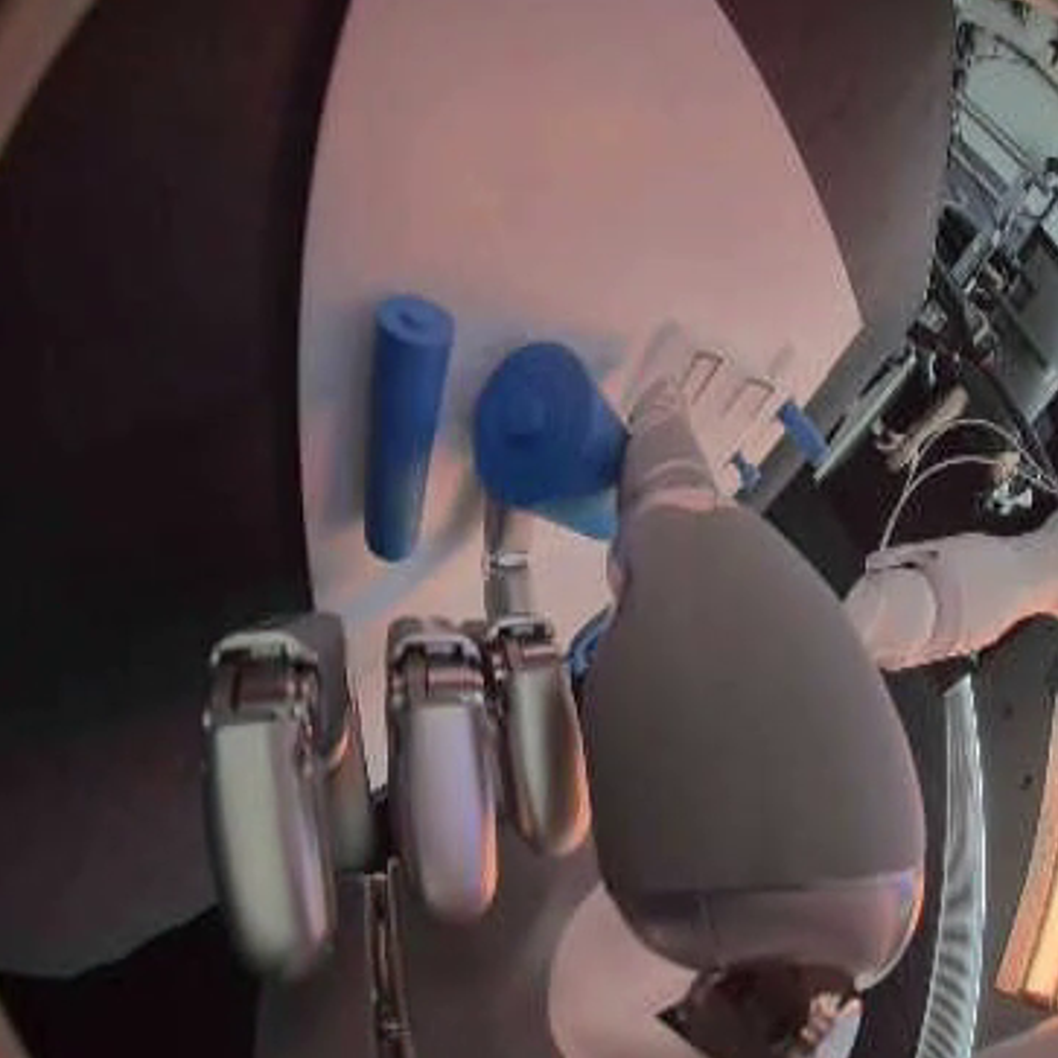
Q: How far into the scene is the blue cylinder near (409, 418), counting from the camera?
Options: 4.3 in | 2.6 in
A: 2.6 in
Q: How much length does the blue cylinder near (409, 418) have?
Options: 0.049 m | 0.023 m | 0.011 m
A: 0.049 m
